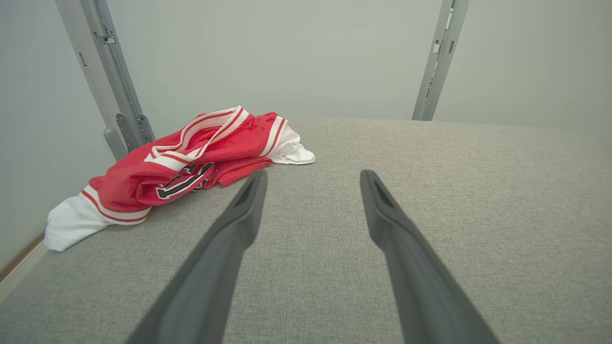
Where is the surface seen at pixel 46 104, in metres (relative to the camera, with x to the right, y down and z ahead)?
(-0.597, -0.140, 0.506)

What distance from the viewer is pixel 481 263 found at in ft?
0.693

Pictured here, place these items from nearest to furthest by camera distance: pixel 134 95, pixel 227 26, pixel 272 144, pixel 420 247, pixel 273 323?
pixel 420 247 < pixel 273 323 < pixel 272 144 < pixel 227 26 < pixel 134 95

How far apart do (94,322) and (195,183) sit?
0.142 m

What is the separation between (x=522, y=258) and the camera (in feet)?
0.703

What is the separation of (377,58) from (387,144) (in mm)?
456

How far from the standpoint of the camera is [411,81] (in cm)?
75.6

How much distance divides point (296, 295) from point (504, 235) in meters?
0.219

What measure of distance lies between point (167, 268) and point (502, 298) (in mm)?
292

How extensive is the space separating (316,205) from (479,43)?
789 mm

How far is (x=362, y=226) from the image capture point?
9.56 inches

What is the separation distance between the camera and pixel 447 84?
2.500 ft

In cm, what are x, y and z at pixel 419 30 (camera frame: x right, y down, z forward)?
(33.8, -39.7, 67.7)

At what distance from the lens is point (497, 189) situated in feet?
0.949

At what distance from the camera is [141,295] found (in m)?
0.188

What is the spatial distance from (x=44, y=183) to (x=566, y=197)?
95.0 cm

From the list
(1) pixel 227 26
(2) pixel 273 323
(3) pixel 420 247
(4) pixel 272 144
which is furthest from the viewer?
(1) pixel 227 26

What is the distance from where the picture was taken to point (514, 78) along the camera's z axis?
0.736 m

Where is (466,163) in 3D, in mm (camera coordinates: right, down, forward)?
(236, -3, 337)

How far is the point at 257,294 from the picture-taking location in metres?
0.191

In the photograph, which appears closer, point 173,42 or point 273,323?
point 273,323

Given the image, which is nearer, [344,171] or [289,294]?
[289,294]

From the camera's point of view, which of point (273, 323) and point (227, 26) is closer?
point (273, 323)
